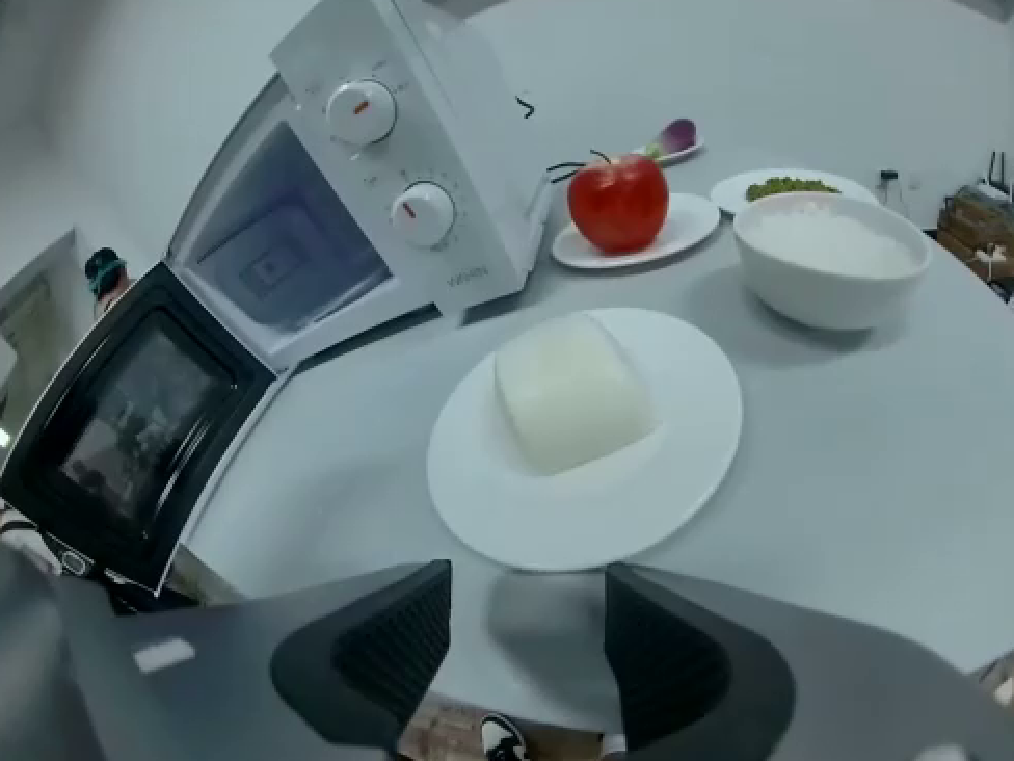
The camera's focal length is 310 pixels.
Input: Find the white block and give the pixel. (Use None if it's out of view.)
Output: x=574, y=396
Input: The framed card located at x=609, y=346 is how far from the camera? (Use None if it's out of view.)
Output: None
Input: Where in the image can you see the microwave? (Use None if it's out of view.)
Output: x=393, y=136
